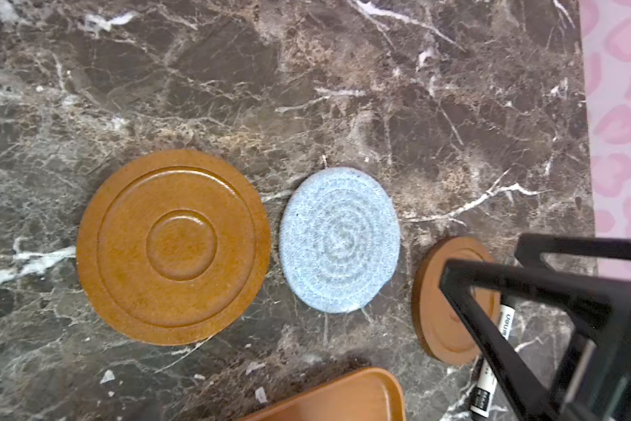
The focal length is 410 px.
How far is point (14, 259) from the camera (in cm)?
21.0
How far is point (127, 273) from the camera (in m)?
0.231
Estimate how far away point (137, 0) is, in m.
0.247
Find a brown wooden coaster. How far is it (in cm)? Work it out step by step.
Location: (175, 231)
Opposite edges: (131, 162), (216, 332)
Size in the image = √((216 − 131)² + (332 − 162)²) = 190 px
Real size ≈ 10.7 cm
Distance = focal length × real size / size in the image = 410 × 10.7 / 190 = 23.1 cm
